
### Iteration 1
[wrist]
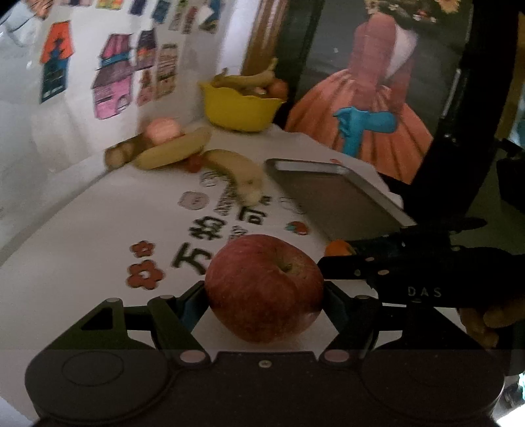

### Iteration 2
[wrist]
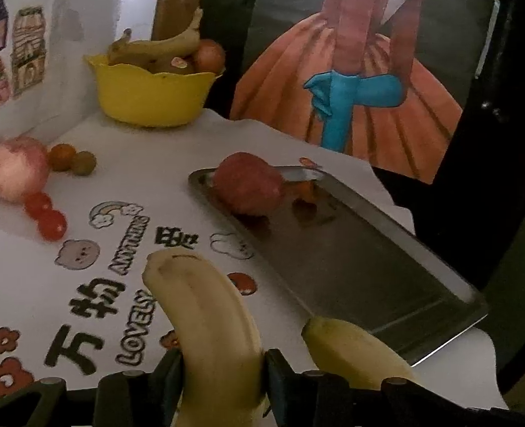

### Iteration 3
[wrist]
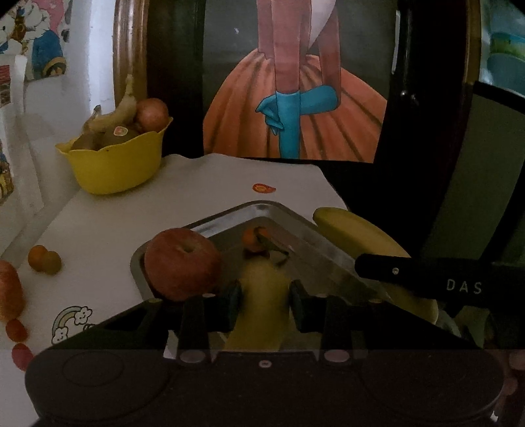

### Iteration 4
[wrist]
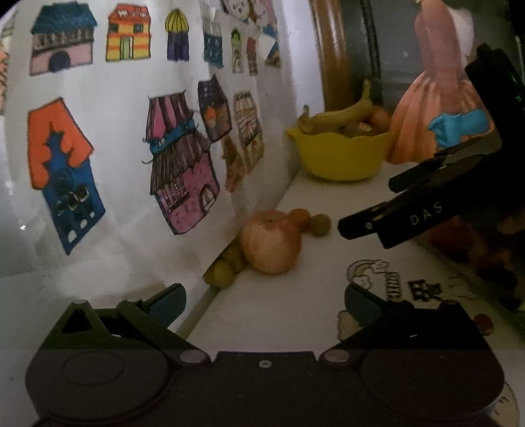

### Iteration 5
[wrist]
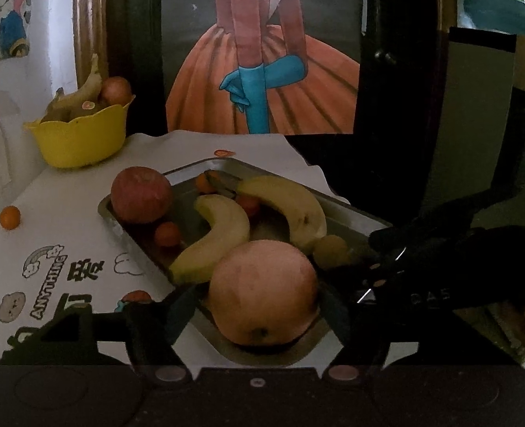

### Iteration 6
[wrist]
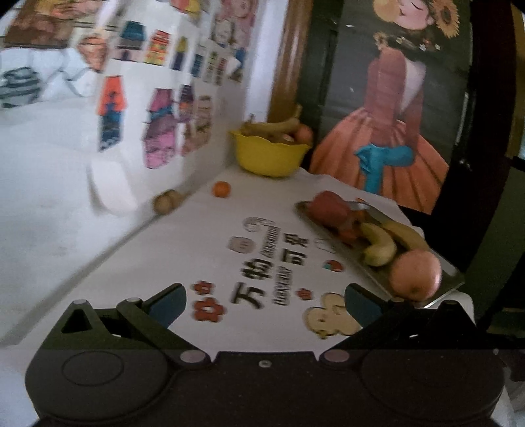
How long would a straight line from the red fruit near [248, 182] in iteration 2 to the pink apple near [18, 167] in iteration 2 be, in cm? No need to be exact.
22
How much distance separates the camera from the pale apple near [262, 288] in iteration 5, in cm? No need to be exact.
14
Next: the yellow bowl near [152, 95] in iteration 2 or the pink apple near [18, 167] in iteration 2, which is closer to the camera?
pink apple
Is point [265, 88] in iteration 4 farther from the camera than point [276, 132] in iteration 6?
no
